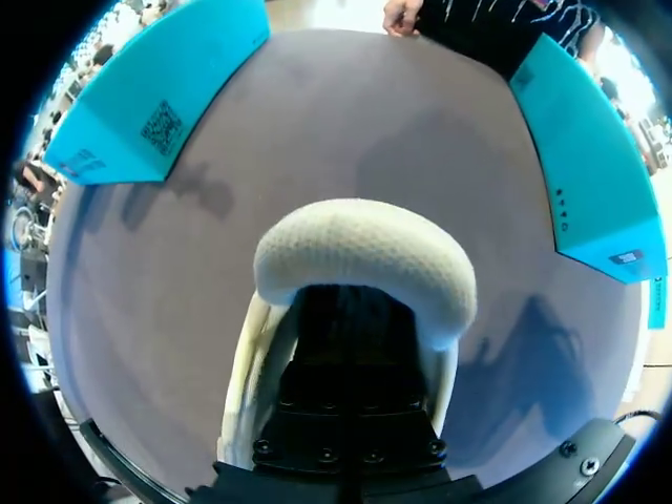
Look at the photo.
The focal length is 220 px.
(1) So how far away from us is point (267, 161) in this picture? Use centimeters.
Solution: 16.0 cm
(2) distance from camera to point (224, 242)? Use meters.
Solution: 0.147 m
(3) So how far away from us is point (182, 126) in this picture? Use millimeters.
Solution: 145 mm
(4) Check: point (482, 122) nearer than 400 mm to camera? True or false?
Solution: True
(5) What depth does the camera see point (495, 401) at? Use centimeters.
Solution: 13.4 cm
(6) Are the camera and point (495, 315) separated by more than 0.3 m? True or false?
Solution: False
